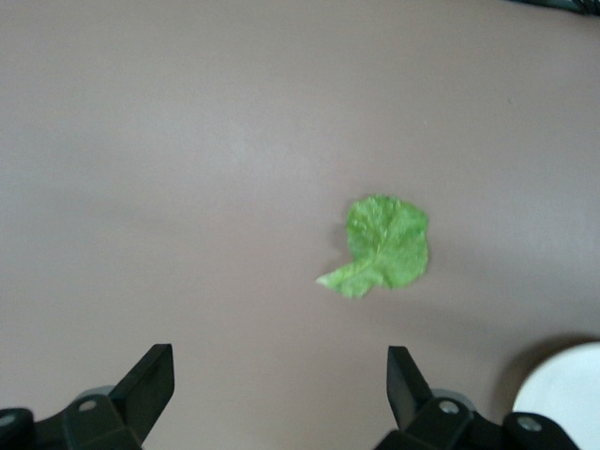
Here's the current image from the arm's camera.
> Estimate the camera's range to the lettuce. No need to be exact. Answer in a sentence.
The depth is 49 centimeters.
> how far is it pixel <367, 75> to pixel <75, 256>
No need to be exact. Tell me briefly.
Somewhere around 52 centimeters.
